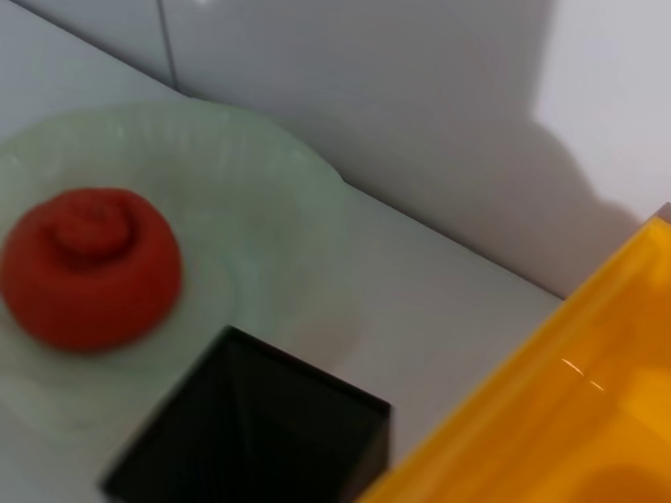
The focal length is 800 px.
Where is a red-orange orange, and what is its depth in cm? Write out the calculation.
Pixel: (90, 268)
Opposite edges: (90, 188), (90, 352)
Apparent size = 352 - 188 = 164 px
Actual size ≈ 8.3 cm
Distance from the camera = focal length × actual size / apparent size = 800 × 8.3 / 164 = 40.5 cm
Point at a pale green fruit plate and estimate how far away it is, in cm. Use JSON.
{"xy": [252, 187], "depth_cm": 48.0}
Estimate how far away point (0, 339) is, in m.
0.415
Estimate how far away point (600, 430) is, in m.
0.410
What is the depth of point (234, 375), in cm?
31.4
